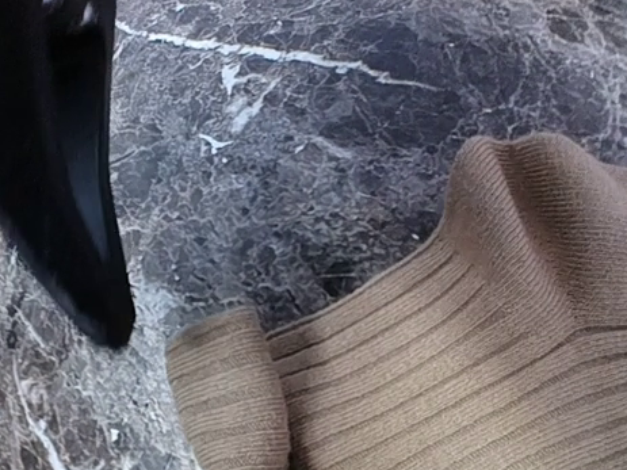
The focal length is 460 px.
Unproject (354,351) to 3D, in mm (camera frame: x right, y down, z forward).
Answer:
(10, 27, 106)

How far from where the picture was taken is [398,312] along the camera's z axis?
0.107 m

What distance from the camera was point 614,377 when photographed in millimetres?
80

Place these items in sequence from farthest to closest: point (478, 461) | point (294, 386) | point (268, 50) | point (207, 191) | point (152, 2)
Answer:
point (152, 2), point (268, 50), point (207, 191), point (294, 386), point (478, 461)

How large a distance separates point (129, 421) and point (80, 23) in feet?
0.356

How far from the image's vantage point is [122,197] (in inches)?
6.80

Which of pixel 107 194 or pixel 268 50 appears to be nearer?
pixel 107 194

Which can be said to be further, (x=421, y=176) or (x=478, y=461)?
(x=421, y=176)

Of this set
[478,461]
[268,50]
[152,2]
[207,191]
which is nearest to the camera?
[478,461]

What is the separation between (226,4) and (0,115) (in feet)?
0.650

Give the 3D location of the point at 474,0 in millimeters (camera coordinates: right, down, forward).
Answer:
(62, -87, 152)

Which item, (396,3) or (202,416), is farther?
(396,3)

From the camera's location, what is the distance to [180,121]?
0.593ft

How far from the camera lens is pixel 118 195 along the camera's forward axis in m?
0.174

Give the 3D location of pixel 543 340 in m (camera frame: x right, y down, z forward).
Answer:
(0.049, 0.021, 0.088)

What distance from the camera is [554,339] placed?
0.088 meters

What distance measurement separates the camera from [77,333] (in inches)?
5.77

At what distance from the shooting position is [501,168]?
103 mm

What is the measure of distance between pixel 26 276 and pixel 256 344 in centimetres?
13.3

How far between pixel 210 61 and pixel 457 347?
6.31 inches

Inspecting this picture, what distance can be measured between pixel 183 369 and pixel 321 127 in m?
0.087

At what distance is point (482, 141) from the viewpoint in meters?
0.105

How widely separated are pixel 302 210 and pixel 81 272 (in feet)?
0.253
